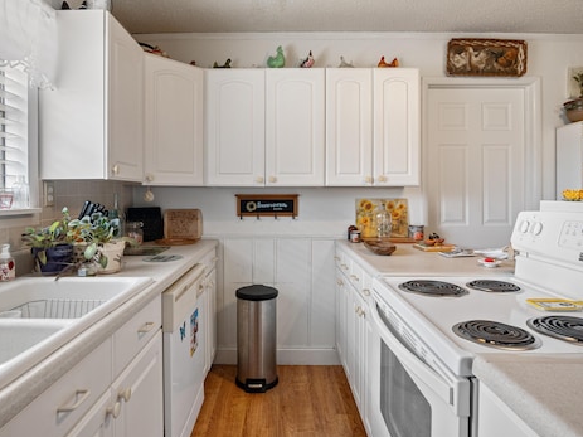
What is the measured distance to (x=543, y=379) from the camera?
68cm

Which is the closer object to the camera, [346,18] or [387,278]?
[387,278]

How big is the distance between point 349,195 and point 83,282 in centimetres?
198

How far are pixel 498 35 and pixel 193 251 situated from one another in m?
2.82

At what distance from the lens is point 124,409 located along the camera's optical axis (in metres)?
1.09

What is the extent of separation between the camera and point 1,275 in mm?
1299

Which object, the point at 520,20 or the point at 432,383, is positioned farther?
the point at 520,20

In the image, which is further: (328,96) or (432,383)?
(328,96)

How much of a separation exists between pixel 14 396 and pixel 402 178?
2.36 meters

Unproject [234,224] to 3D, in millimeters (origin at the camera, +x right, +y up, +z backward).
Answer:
(-453, -48, -2748)

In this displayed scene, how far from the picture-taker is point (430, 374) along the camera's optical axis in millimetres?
913

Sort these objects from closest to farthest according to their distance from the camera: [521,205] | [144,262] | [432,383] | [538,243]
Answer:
[432,383]
[538,243]
[144,262]
[521,205]

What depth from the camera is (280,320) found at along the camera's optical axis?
275 cm

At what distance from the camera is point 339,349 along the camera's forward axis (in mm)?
2622

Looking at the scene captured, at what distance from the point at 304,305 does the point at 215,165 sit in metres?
1.26

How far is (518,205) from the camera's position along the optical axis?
2.91m

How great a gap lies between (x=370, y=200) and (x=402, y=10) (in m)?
1.35

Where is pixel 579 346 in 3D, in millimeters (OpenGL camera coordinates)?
(657, -293, -847)

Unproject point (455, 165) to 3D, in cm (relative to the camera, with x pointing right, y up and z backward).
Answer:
(130, 43, -287)

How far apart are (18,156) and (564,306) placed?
87.2 inches

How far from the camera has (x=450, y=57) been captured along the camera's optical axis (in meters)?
2.74

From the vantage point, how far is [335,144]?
2.48 metres

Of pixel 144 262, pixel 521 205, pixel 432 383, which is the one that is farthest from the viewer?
pixel 521 205
